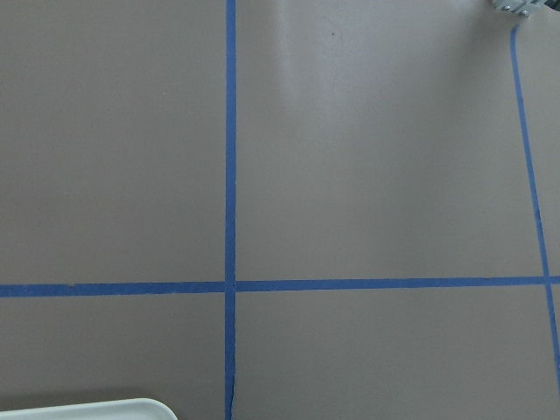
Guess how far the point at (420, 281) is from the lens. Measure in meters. 0.447 meters
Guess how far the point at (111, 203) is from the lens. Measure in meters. 0.360 meters
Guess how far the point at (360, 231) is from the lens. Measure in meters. 0.434 meters
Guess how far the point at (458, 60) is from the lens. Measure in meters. 0.525 meters
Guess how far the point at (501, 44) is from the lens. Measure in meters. 0.557 meters
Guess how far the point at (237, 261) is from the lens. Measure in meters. 0.387 meters
